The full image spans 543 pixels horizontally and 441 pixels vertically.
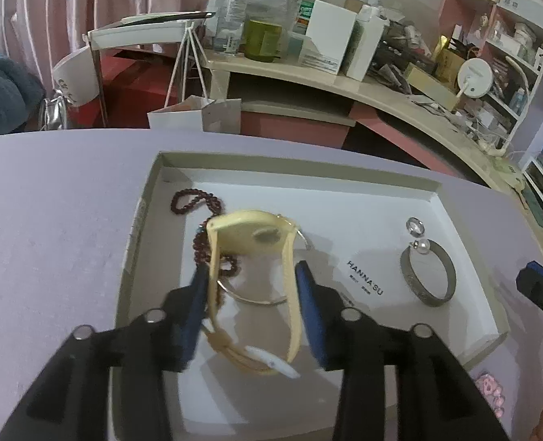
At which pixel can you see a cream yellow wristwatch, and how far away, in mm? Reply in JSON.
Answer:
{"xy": [249, 233], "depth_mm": 133}

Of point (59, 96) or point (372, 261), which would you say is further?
point (59, 96)

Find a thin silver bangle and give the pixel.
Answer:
[254,298]

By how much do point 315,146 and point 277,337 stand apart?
20.8cm

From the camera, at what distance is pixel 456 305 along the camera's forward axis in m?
0.17

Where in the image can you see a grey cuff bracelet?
(428,274)

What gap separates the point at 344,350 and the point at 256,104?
0.56 m

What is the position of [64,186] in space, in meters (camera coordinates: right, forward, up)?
(-0.179, 0.161, 0.028)

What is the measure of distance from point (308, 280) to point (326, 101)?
63.4 centimetres

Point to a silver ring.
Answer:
(414, 225)

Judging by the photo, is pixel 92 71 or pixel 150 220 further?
pixel 92 71

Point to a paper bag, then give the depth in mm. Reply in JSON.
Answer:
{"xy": [193, 113], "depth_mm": 419}

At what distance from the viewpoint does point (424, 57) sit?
27.10 inches

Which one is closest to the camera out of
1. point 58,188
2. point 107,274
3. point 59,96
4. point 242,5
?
point 107,274

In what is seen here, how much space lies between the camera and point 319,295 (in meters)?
0.09

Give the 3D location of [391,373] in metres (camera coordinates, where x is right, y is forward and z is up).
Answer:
(0.080, 0.129, -0.101)

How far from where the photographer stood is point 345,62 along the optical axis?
1.887 ft

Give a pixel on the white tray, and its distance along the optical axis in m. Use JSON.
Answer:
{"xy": [294, 171], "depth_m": 0.207}

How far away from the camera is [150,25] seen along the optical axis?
1.022ft

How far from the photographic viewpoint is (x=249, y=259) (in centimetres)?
16.3

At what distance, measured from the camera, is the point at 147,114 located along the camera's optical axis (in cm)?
45.9

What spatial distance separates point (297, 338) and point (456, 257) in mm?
208

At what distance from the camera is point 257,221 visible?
128mm
